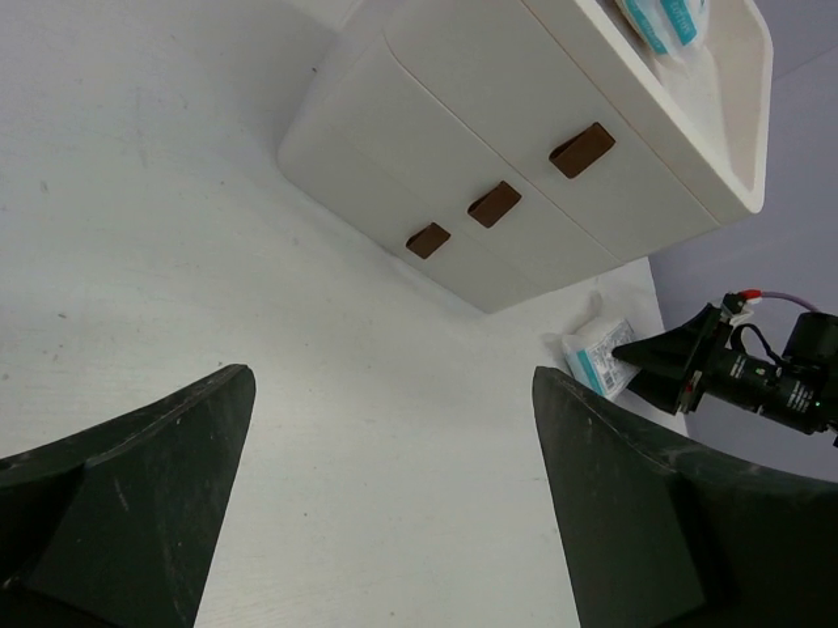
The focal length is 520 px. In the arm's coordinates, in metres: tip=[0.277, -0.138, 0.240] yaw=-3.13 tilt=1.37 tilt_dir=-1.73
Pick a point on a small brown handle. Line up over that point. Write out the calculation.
Small brown handle: pixel (580, 151)
Spot straight below the gripper: (163, 462)
Gap right in the picture ≈ 0.157 m
Gap up in the picture ≈ 0.183 m
Picture right, in the arm's axes = (cos(yaw), sin(yaw)) = (cos(-3.13), sin(-3.13)) = (-1.000, -0.012)
Picture up, in the arm's axes = (-sin(yaw), cos(yaw)) = (0.012, -1.000)
Move = gap right * picture right + gap up * picture up = 0.157 * (-1.000, -0.012) + 0.183 * (0.012, -1.000) = (-0.155, -0.185) m
New position = tip + move = (0.277, -0.138) + (-0.155, -0.185) = (0.122, -0.323) m
Length of the move = sqrt((-0.155)^2 + (-0.185)^2) = 0.241 m
Already lined up (within 0.02 m)? 0.241 >= 0.02, so no
